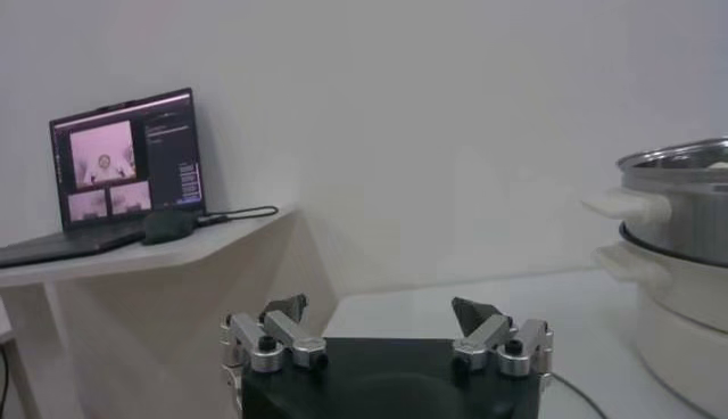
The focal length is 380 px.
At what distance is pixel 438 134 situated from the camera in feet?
2.247

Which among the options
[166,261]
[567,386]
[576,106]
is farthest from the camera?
[576,106]

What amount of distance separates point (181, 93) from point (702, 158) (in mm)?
838

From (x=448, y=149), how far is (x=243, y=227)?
0.383 metres

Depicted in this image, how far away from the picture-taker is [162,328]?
2.870 ft

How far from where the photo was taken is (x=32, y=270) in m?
0.499

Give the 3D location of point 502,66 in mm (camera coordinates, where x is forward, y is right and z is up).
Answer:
(646, 236, 250)

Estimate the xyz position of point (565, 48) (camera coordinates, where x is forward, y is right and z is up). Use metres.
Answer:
(0.624, 0.336, 0.273)

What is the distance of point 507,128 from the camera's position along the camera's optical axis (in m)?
0.660

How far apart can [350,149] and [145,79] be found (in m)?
0.469

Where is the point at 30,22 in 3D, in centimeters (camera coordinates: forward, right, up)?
(81.2, -73.3, 41.1)

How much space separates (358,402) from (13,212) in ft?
3.796

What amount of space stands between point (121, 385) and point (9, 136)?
0.653m

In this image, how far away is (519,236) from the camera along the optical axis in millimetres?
685

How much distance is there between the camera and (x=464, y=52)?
2.148 ft

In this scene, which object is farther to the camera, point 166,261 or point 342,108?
point 342,108

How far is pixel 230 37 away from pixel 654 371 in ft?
2.738

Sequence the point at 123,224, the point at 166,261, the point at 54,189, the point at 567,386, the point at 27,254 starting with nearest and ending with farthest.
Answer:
the point at 567,386 < the point at 166,261 < the point at 27,254 < the point at 123,224 < the point at 54,189

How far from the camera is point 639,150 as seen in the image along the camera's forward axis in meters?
0.627

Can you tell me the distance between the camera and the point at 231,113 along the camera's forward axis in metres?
0.757

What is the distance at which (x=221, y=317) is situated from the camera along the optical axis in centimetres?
83.8

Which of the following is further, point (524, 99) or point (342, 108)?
point (342, 108)

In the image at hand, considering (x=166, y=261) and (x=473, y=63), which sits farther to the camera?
(x=473, y=63)
